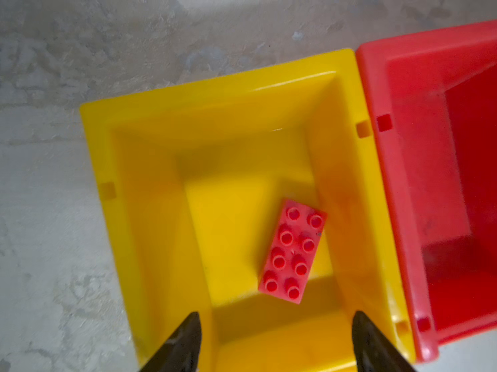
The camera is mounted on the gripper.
the yellow bin at pixel [202, 152] left-right relation to gripper: Left
fingertip plane to the yellow bin at pixel [202, 152]: 10 cm
the yellow bin at pixel [202, 152] up/down from approach axis (gripper frame): 4 cm up
